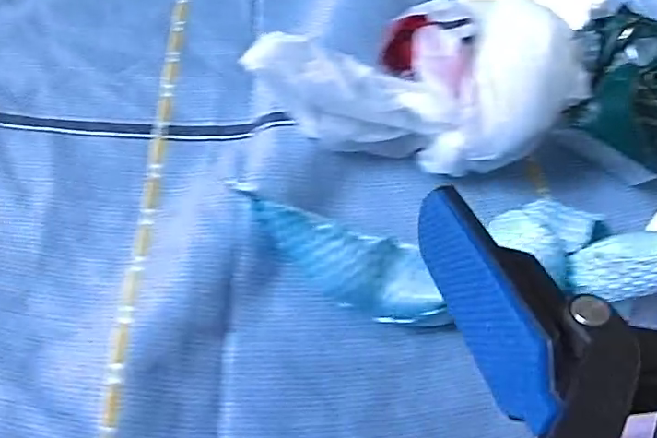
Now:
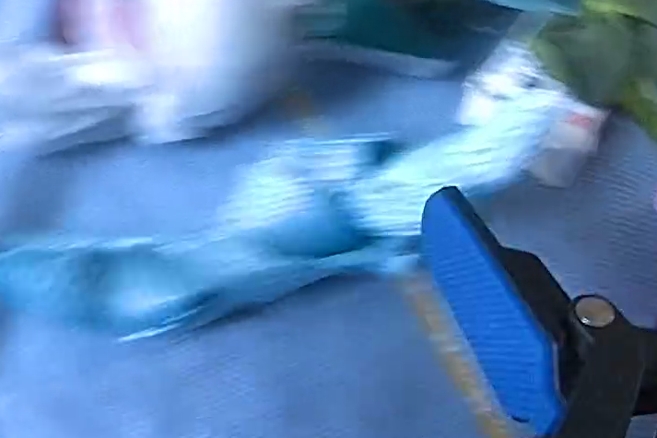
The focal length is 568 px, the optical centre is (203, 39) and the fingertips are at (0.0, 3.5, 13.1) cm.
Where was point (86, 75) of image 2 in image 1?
[407, 100]
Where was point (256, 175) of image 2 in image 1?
[515, 219]
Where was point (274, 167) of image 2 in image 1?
[529, 217]
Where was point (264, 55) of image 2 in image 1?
[539, 129]
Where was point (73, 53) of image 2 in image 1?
[402, 79]
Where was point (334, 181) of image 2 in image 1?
[570, 242]
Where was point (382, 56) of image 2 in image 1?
[612, 156]
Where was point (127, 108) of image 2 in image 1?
[422, 136]
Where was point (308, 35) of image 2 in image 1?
[569, 122]
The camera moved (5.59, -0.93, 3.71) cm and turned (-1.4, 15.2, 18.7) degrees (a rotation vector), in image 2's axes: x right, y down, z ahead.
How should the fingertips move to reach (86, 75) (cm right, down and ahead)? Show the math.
Match in image 1: (407, 100)
Lens distortion: too large to triangulate
Depth ~ 16.5 cm
Right of the camera = (x - centre x) * depth / focal length = (86 - 203) * 16.5 / 568 = -3.4 cm
Down from the camera = (y - centre y) * depth / focal length = (75 - 39) * 16.5 / 568 = 1.0 cm
Offset = (right, down, depth) - fingertips = (-3.4, 1.0, 16.5) - (0.0, 3.5, 13.1) = (-3.4, -2.5, 3.4) cm
If I closed now, would that point be between the fingertips? no
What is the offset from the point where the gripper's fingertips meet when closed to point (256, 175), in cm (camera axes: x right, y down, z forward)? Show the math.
Match in image 1: (515, 219)
Lens distortion: too large to triangulate
Depth ~ 14.3 cm
Right of the camera = (x - centre x) * depth / focal length = (256 - 203) * 14.3 / 568 = 1.3 cm
Down from the camera = (y - centre y) * depth / focal length = (175 - 39) * 14.3 / 568 = 3.4 cm
Offset = (right, down, depth) - fingertips = (1.3, 3.4, 14.3) - (0.0, 3.5, 13.1) = (1.3, -0.1, 1.2) cm
If I closed now, would that point be between the fingertips? maybe
